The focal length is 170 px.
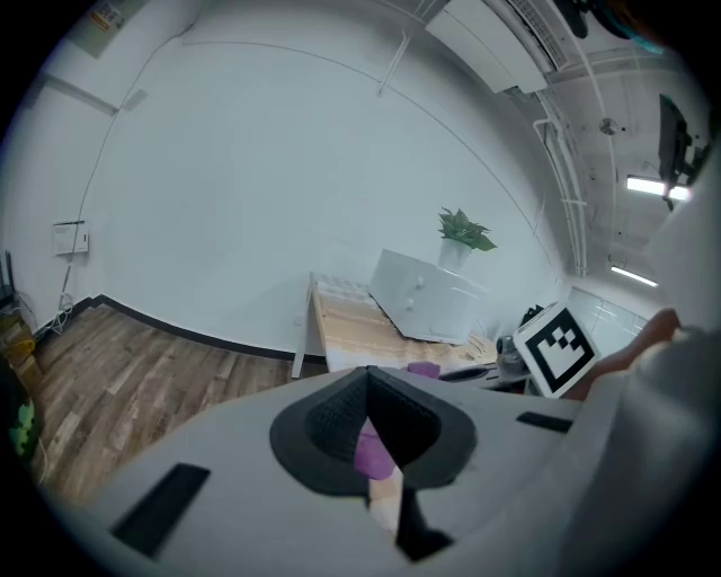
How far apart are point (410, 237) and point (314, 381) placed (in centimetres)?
123.9

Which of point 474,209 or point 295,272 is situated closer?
point 295,272

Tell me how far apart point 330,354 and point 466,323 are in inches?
20.14

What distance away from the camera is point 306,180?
34.29 inches

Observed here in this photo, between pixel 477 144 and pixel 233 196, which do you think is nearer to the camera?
pixel 233 196

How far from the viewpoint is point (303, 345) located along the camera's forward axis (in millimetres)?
1051

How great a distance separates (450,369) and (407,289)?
0.28 meters

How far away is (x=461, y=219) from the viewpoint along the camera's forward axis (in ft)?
1.68

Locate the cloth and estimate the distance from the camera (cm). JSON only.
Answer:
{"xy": [421, 367], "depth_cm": 18.5}

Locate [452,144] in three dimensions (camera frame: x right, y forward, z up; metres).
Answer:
(0.723, 1.051, 1.138)

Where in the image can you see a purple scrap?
(371, 450)

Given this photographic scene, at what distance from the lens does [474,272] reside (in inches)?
61.84

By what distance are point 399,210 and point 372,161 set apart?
366 millimetres

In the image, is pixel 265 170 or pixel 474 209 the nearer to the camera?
pixel 265 170

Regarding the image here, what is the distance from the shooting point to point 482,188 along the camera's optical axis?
50.33 inches

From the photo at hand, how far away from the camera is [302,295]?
1081 mm

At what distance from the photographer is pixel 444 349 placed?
0.52 meters

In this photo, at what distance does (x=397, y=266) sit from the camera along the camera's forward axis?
26.96 inches

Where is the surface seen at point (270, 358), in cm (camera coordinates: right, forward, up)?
(-69.0, 112.6, -55.6)
